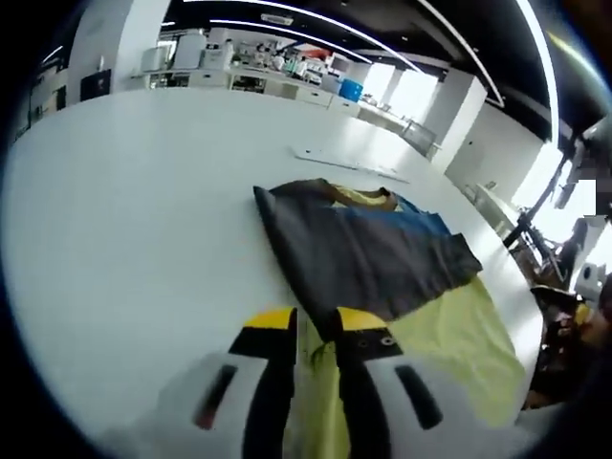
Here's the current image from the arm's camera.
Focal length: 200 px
**Which is farther away in this picture, the surface at column 419, row 310 or the surface at column 336, row 299?
(A) the surface at column 419, row 310 (B) the surface at column 336, row 299**
A

**What distance separates the surface at column 214, row 171 from the surface at column 380, row 387?
(A) 4 centimetres (B) 26 centimetres (C) 13 centimetres (D) 7 centimetres**
B

**From the camera, how far is the surface at column 380, row 387?
(A) 5 centimetres (B) 3 centimetres**
A

**The surface at column 343, row 146 is how far from the camera?
(A) 45 centimetres (B) 93 centimetres (C) 11 centimetres (D) 22 centimetres**
A

